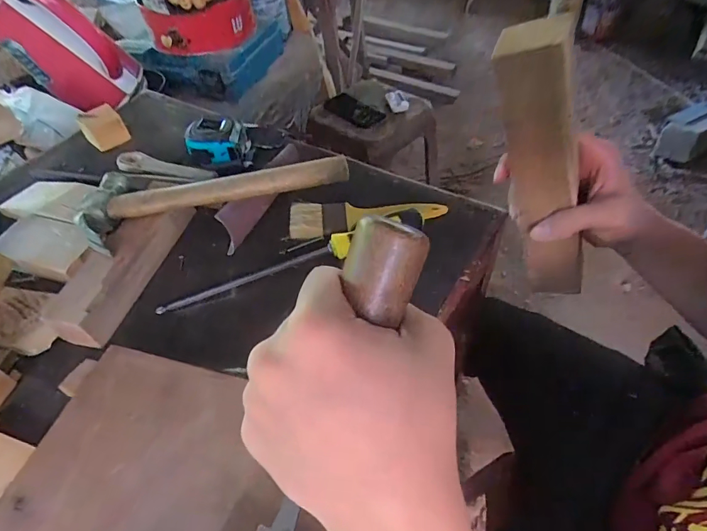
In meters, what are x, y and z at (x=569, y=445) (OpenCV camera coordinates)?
(0.288, 0.239, 0.576)

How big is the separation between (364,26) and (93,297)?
2.140m

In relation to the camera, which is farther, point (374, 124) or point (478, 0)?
point (478, 0)

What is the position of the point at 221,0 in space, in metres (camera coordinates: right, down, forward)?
(-0.248, -0.496, 0.810)

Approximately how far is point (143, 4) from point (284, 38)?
356 mm

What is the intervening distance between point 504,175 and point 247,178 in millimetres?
252

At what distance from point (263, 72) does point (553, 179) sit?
855 millimetres

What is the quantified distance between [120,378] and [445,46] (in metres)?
2.398

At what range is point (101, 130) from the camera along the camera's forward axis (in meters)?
0.591

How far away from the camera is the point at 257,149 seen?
586mm

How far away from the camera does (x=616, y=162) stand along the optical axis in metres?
0.373

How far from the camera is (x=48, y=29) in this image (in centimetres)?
65.7

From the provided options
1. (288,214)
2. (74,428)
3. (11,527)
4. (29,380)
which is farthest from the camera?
(288,214)

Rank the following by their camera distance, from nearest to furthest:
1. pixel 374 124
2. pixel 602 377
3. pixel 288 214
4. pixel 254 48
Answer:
pixel 288 214 → pixel 602 377 → pixel 254 48 → pixel 374 124

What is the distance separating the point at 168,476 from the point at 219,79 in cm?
80.7

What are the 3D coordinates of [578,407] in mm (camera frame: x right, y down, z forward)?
(303, 191, 581)

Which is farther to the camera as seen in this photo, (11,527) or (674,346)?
(674,346)

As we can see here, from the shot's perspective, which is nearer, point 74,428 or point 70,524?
point 70,524

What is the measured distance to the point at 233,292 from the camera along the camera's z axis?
1.445 feet

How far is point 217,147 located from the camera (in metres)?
0.537

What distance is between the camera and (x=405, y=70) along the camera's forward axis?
79.83 inches

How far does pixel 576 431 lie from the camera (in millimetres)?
577

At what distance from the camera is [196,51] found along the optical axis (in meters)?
0.890
